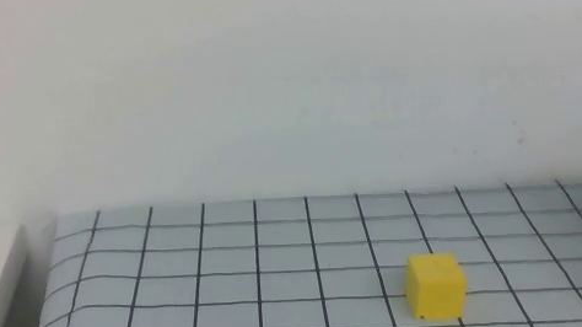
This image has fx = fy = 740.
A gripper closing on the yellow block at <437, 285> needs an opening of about 1.7 inches.
